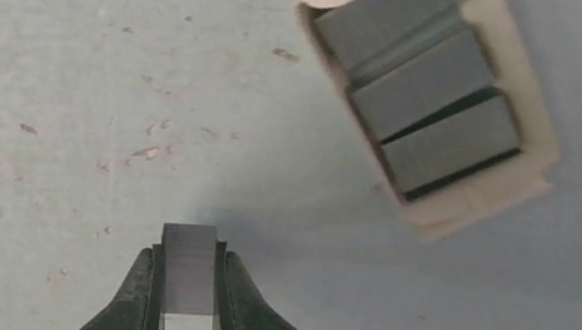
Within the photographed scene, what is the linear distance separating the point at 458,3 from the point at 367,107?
0.027m

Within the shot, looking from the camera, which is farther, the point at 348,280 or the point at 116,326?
the point at 348,280

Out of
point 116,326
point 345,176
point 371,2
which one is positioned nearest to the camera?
point 116,326

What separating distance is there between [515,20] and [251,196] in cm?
6.8

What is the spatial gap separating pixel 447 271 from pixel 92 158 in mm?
91

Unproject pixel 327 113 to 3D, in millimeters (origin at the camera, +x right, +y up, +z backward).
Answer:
(8, 11, -147)

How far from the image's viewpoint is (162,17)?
13.7 cm

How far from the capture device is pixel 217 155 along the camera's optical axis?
0.492ft

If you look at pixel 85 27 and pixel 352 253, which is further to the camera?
pixel 352 253

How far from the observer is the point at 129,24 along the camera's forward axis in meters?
0.137

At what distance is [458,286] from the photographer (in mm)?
166

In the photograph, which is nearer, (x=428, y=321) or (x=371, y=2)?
(x=371, y=2)

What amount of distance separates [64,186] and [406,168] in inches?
3.18

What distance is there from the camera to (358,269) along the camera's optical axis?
0.163 metres

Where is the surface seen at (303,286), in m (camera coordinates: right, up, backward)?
(0.003, -0.031, -0.165)

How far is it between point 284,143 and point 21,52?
0.208 feet

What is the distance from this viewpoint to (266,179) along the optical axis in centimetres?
15.3

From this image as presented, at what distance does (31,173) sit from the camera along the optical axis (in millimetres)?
151

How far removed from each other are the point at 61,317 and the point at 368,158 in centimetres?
9.3

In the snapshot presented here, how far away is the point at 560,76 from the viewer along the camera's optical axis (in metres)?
0.145

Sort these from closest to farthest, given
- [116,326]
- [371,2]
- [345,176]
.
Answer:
[116,326], [371,2], [345,176]

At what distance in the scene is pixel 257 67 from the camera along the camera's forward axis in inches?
5.59

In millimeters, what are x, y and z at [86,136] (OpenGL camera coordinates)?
(-48, 7, -147)
